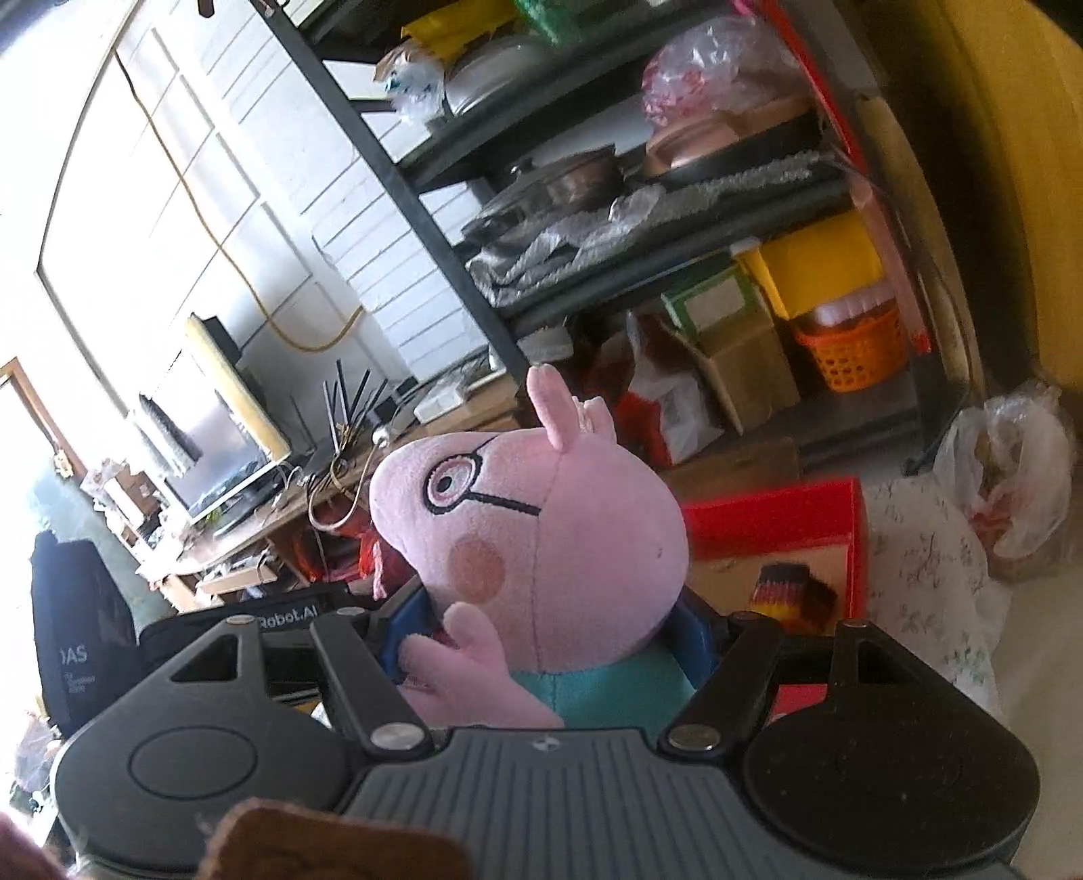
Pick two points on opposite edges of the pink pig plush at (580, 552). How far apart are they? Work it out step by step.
Actual size: about 6.3 cm
Opposite edges: (422, 581), (685, 533)
Apparent size = sqrt((685 - 422)^2 + (581 - 533)^2) = 267 px
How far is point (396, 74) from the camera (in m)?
0.57
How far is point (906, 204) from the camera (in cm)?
43.5
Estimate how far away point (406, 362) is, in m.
1.16
